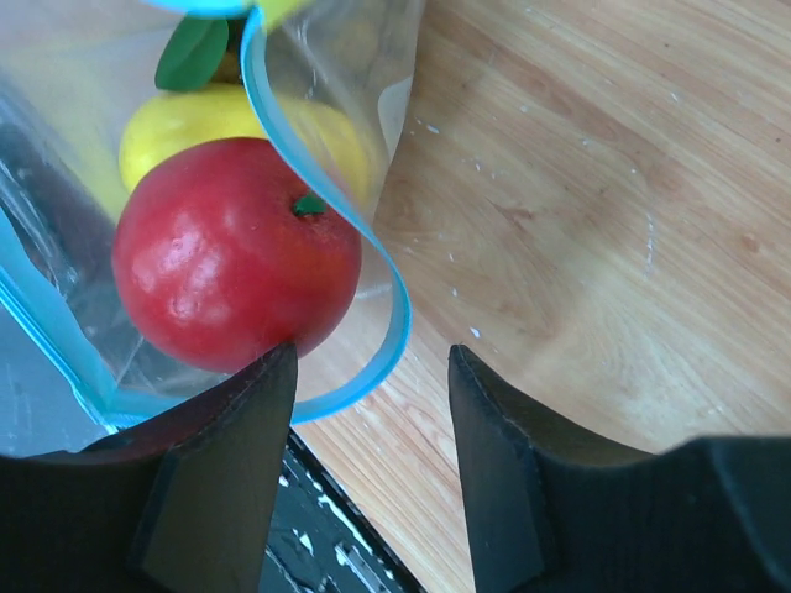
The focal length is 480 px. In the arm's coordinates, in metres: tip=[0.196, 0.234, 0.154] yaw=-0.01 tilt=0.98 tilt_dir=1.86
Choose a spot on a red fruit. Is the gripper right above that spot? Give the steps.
Red fruit: pixel (226, 277)
Spot straight below the gripper: (478, 338)
Gap right in the picture ≈ -0.030 m
Gap up in the picture ≈ 0.024 m
Picture right, in the arm's axes = (cos(yaw), sin(yaw)) = (cos(-0.01), sin(-0.01)) = (1.000, -0.010)
Picture up, in the arm's axes = (-sin(yaw), cos(yaw)) = (0.010, 1.000)
Move = gap right × picture right + gap up × picture up = -0.030 × (1.000, -0.010) + 0.024 × (0.010, 1.000) = (-0.030, 0.024) m
Goal = tip + move = (0.196, 0.234) + (-0.030, 0.024) = (0.166, 0.258) m
Length of the move = √((-0.030)² + 0.024²) = 0.038 m
Lined up (within 0.02 m)? 0.038 ≥ 0.02, so no
